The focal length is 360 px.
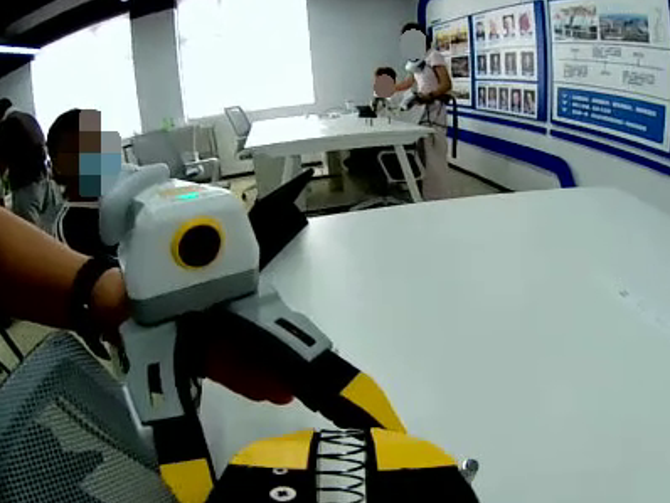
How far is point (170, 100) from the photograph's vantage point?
3977mm

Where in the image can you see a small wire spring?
(340, 498)

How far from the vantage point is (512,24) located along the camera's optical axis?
2.454 metres

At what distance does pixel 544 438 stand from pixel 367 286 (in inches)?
12.40

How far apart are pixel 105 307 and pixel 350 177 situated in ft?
8.966

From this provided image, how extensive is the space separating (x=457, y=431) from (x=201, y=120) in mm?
4750

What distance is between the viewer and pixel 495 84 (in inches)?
118.32

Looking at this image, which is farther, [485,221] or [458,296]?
[485,221]

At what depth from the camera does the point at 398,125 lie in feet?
7.815

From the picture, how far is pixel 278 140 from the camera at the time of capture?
2.164 meters

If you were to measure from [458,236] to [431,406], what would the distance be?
0.397 metres

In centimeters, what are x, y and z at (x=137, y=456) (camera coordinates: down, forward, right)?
(16.8, 22.4, -16.5)

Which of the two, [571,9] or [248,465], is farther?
[571,9]

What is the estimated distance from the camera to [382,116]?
305.7cm

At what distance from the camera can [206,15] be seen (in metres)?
3.603

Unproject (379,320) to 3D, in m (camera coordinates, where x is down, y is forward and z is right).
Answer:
(0.084, 0.427, 0.054)

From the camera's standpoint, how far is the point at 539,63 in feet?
7.570
